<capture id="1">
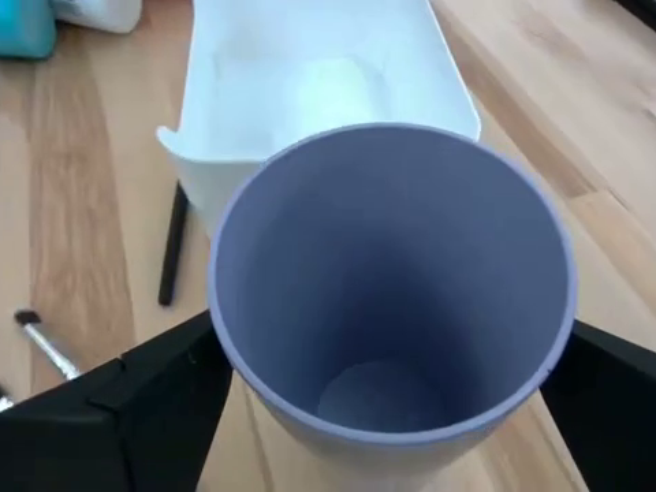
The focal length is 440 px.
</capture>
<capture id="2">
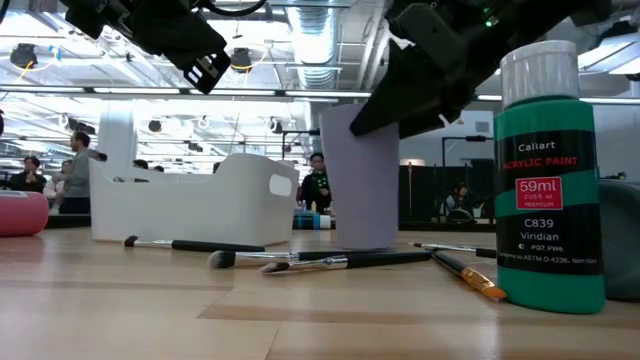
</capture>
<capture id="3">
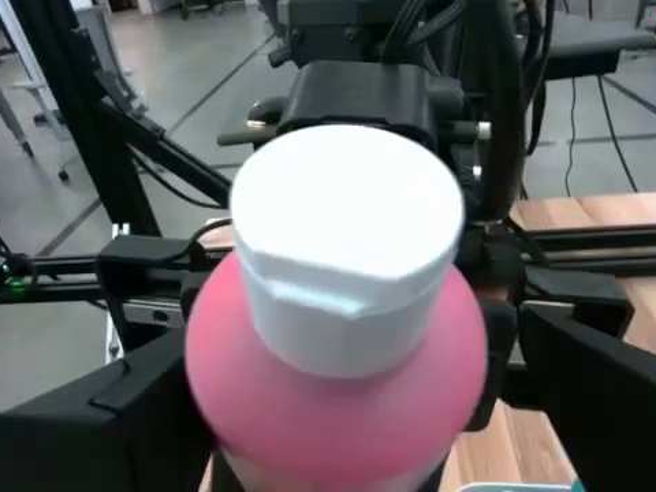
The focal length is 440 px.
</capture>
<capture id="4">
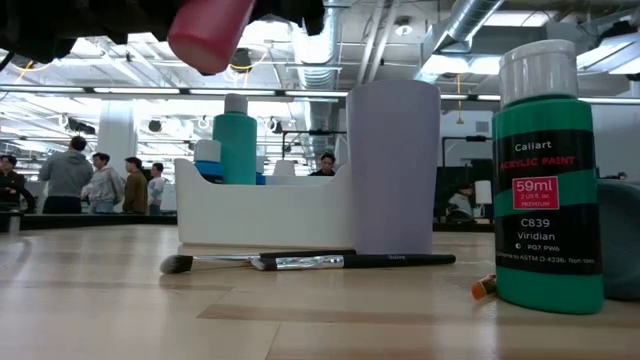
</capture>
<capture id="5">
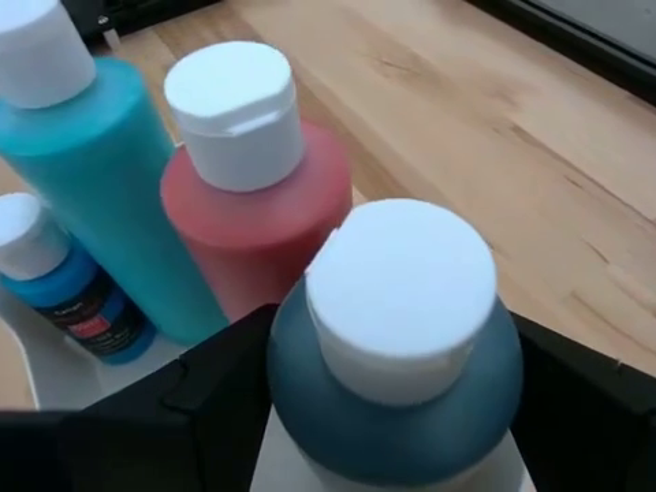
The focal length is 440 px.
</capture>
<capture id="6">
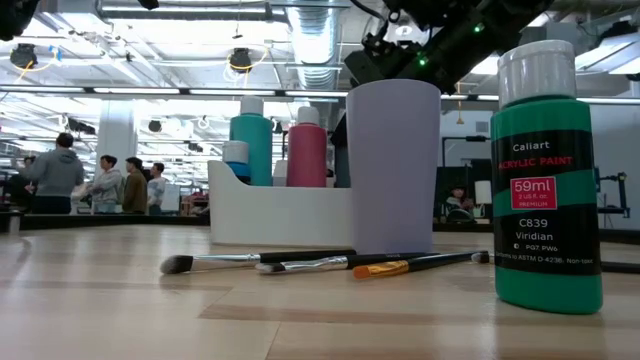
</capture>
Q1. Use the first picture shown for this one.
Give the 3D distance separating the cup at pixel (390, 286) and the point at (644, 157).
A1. 27.4 cm

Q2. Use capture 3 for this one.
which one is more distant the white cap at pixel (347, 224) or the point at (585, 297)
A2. The point at (585, 297)

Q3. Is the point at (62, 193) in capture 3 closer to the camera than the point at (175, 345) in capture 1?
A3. No

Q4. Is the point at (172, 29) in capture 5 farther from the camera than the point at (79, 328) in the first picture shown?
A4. Yes

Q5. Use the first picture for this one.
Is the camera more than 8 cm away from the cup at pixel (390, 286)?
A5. Yes

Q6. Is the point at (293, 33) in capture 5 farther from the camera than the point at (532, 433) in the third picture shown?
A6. Yes

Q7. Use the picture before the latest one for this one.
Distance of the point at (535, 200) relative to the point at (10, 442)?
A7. 29.5 cm

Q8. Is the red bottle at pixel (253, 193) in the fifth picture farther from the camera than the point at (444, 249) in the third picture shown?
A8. Yes

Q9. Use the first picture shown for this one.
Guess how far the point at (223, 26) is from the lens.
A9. 30.1 cm

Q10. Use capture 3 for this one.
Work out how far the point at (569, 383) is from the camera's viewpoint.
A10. 8.6 cm

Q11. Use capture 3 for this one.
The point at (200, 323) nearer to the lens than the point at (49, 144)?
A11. Yes

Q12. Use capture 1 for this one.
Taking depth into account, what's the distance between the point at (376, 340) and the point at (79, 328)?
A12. 14.5 cm

